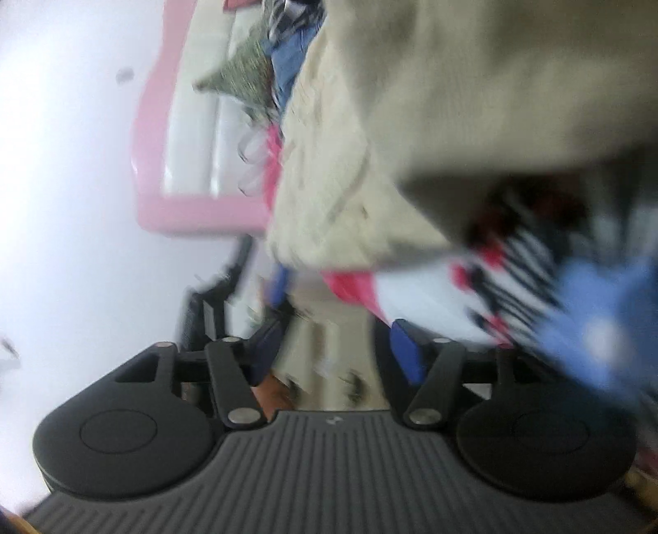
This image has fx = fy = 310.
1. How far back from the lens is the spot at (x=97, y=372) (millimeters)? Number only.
1012
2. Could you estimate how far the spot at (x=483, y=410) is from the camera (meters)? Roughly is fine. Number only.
0.06
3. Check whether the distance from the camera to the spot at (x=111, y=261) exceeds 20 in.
Yes.
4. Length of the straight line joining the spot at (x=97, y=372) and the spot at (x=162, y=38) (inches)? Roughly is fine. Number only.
58
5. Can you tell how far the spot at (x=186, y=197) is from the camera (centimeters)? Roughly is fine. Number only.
96
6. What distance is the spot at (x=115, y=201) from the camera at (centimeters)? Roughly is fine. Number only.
95
